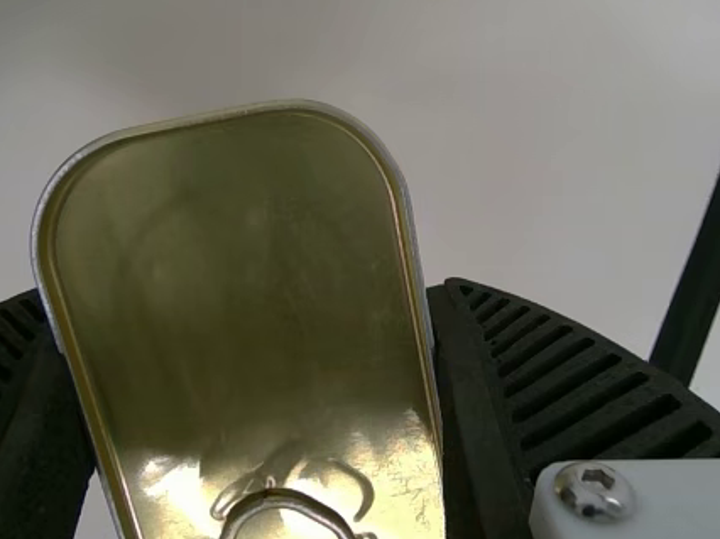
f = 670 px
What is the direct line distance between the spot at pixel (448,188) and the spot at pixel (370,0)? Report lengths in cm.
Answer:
7.1 cm.
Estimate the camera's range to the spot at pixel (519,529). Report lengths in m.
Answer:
0.068 m.
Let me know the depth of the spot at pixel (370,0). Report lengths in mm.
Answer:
229 mm.
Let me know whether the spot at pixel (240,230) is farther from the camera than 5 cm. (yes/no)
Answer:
Yes.
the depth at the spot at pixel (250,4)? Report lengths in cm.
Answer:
22.2 cm.
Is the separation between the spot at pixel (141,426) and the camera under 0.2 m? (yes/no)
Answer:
Yes.
